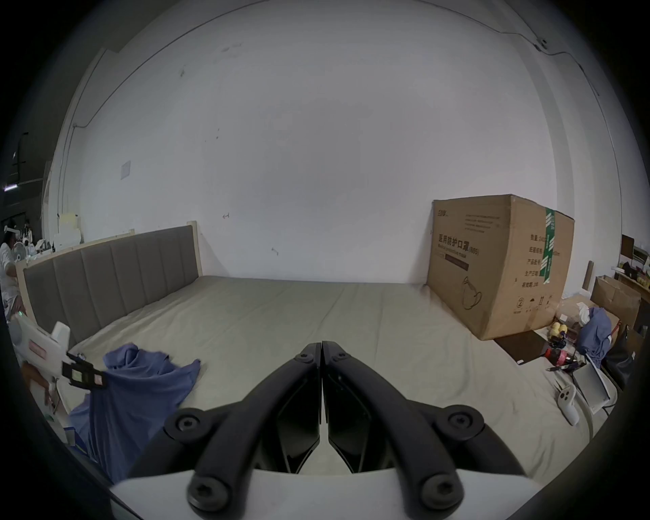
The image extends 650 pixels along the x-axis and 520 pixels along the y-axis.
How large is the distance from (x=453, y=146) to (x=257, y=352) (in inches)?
55.60

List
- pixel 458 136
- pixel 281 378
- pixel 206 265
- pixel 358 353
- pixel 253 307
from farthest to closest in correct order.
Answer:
pixel 206 265 → pixel 458 136 → pixel 253 307 → pixel 358 353 → pixel 281 378

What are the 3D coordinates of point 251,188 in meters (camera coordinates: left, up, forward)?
(0.442, 0.433, 1.050)

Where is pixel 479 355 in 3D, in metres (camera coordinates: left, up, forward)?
(-0.482, -0.296, 0.427)

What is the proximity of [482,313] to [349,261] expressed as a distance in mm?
741

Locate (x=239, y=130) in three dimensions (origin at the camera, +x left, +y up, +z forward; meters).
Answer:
(0.542, 0.822, 0.962)

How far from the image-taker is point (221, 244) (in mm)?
1149

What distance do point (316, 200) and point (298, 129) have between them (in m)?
0.449

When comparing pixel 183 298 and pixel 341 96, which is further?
pixel 341 96

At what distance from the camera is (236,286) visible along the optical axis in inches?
40.01

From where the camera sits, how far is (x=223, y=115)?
3.068ft

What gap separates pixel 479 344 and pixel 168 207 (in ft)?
6.426

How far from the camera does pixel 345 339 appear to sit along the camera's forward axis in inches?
22.95

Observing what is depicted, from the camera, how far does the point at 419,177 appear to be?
3.099 feet

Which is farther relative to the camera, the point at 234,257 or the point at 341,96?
the point at 234,257

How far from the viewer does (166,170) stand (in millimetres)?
1047

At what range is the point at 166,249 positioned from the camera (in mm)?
857

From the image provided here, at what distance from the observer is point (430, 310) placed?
74.4cm

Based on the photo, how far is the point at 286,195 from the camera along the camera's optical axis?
1.044 metres

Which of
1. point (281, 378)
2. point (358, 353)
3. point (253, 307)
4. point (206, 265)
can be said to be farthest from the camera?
point (206, 265)

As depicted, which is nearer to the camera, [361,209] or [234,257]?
[361,209]

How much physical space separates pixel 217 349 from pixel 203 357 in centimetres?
5.3

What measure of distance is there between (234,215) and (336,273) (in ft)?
2.373
